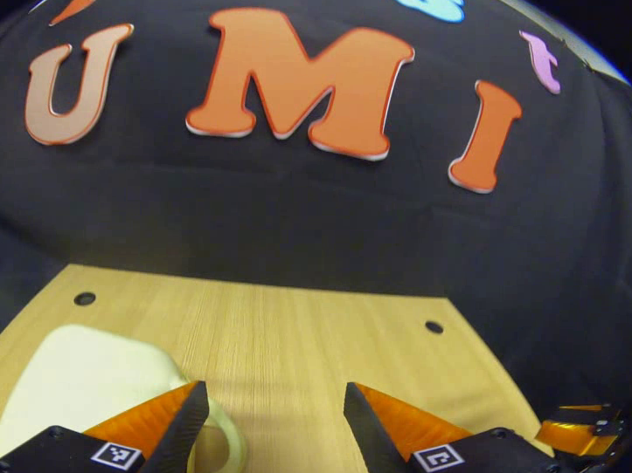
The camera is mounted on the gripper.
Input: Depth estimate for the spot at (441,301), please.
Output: 68.9 cm
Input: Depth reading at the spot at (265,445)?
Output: 25.3 cm
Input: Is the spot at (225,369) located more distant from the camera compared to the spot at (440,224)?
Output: No
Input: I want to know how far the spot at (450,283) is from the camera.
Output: 66.3 cm
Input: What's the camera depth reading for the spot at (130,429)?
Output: 7.1 cm
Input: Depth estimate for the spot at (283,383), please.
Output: 36.7 cm
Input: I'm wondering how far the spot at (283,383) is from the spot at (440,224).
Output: 47.3 cm
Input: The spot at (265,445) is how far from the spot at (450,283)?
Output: 60.3 cm
